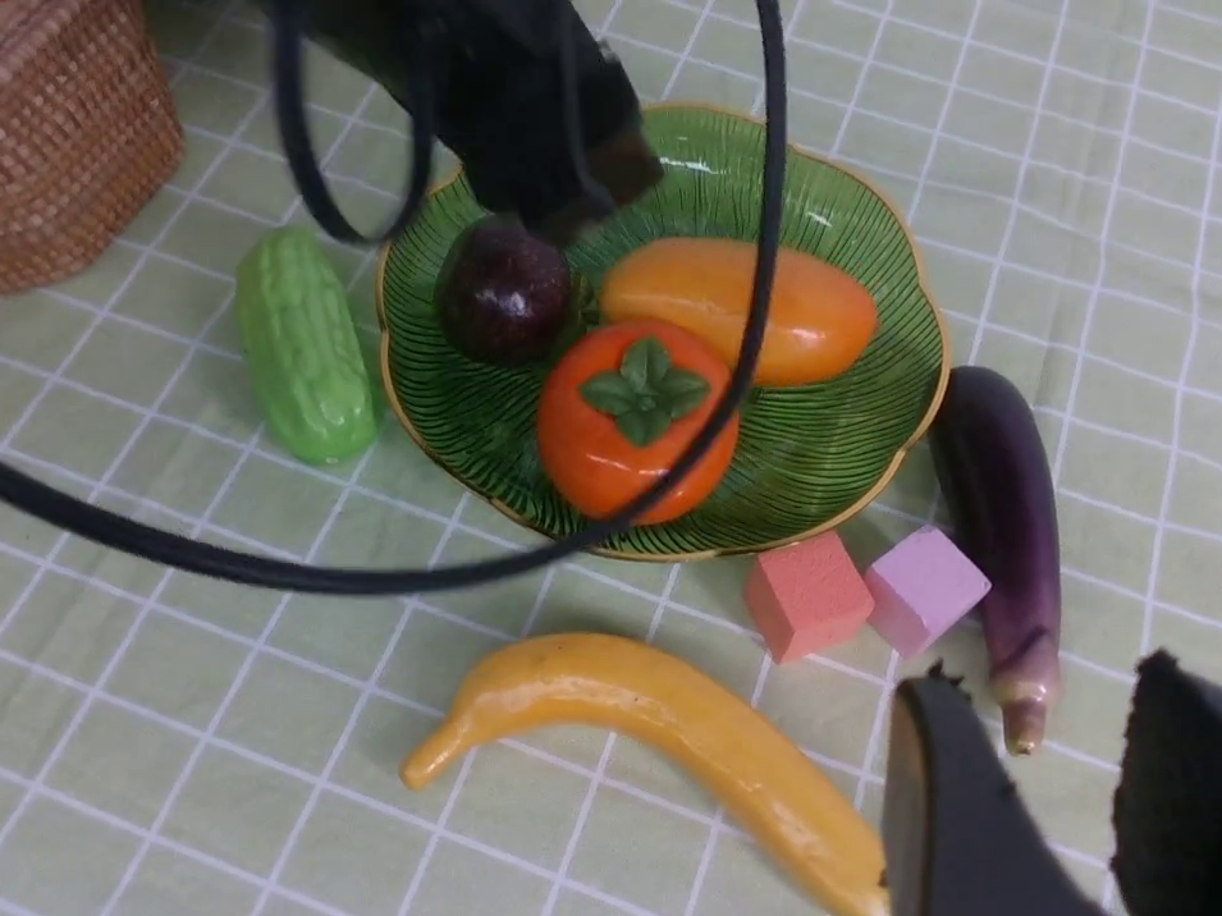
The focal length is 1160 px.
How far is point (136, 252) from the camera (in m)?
0.56
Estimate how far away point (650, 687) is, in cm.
42.9
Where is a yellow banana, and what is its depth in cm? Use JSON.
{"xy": [671, 728], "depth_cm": 42.7}
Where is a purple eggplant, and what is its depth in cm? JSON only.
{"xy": [997, 512], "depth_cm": 47.6}
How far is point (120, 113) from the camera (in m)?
0.53
